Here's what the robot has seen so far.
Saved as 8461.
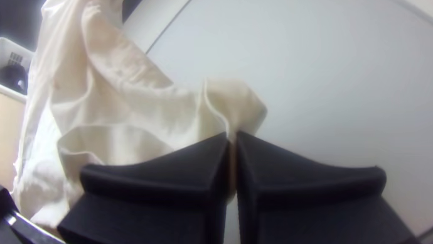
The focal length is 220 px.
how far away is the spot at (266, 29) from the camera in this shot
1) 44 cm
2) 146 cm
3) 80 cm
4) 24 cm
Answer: 3)
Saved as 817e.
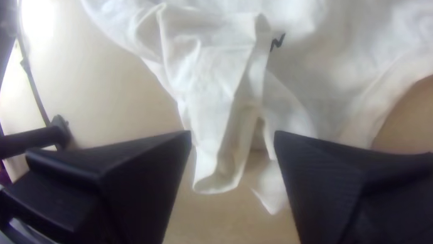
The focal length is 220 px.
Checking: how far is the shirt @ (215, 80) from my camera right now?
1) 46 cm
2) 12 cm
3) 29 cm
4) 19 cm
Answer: 2)
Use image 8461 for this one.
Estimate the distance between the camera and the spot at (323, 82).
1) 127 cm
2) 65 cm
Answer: 2)
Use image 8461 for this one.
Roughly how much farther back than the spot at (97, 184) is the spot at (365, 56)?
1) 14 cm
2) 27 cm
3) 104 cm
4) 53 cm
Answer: 4)
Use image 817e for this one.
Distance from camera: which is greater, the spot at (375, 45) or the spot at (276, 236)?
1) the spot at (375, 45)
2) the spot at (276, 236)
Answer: 2)
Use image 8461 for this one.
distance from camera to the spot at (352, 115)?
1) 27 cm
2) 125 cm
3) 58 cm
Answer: 3)
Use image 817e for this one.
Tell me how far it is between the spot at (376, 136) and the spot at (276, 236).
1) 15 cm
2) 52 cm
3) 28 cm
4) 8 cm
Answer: 1)
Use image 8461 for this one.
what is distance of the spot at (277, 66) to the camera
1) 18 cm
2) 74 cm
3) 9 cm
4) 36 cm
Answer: 2)
